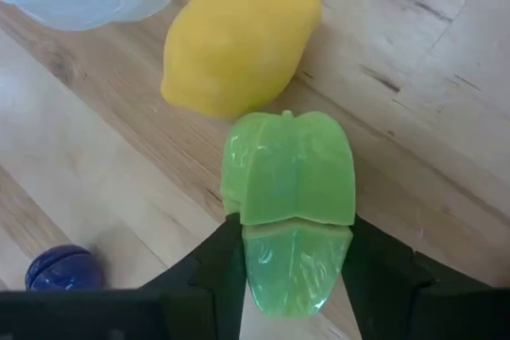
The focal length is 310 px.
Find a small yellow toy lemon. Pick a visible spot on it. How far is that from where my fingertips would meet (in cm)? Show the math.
Where the fingertips would meet: pixel (293, 223), depth ≈ 10.9 cm
Small yellow toy lemon: pixel (237, 39), depth ≈ 9.4 cm
Forward = object depth − fingertip depth = 9.4 − 10.9 = -1.5 cm
Right of the fingertips ≈ -1.9 cm
Down from the fingertips ≈ -5.9 cm
Distance = √(forward² + right² + down²) = √((-1.5)² + (-1.9)² + (-5.9)²) = 6.4 cm
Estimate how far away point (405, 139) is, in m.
0.113
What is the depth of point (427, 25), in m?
0.105
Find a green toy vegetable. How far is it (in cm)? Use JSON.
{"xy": [287, 165], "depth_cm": 8.7}
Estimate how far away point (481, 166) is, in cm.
10.5
